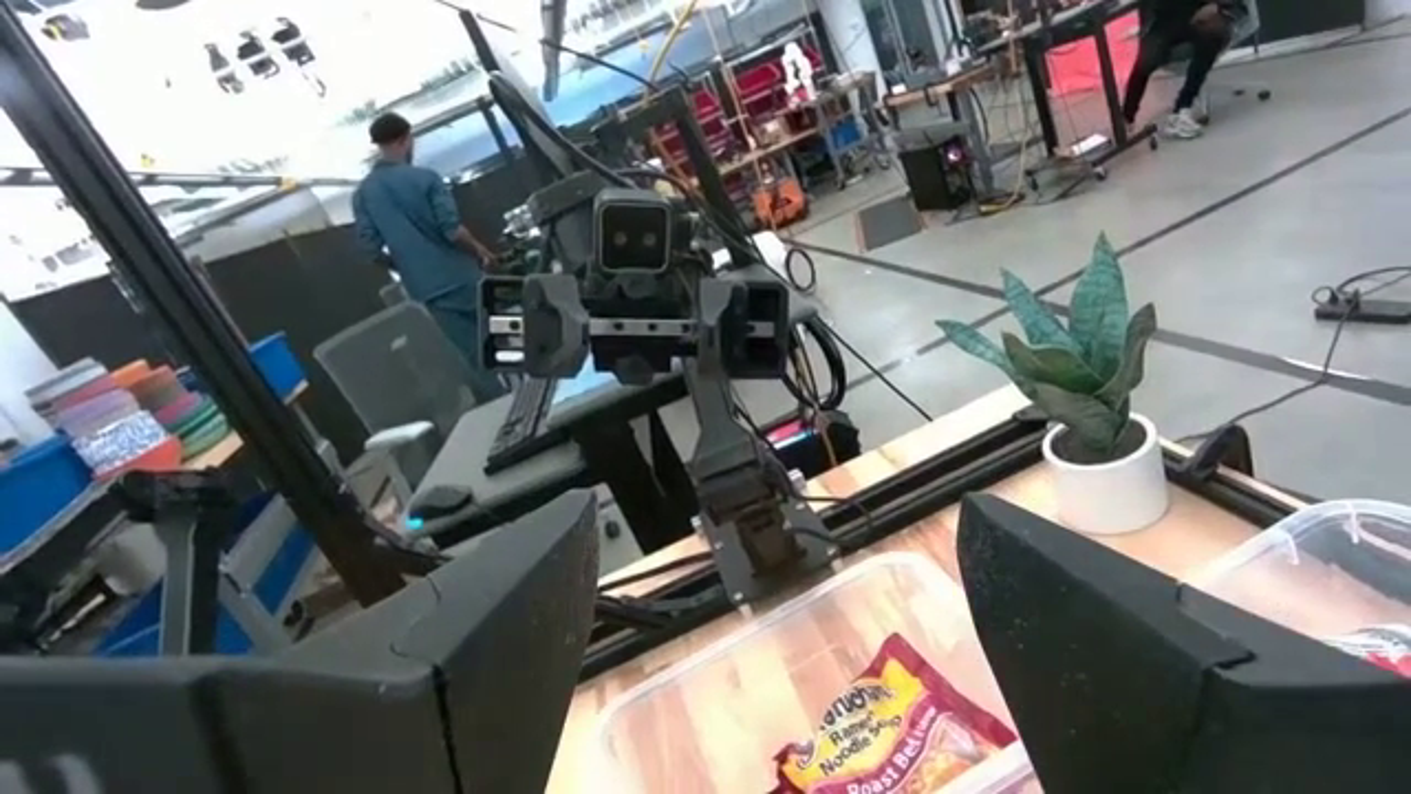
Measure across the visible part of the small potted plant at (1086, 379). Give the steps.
Actual size ≈ 24.7 cm
Edge pixels: (1026, 285), (1168, 509)
Size in the image = √((1168 - 1026)² + (509 - 285)²) = 265 px
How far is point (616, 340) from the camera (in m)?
0.441
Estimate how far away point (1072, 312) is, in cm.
64.9
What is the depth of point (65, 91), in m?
0.544
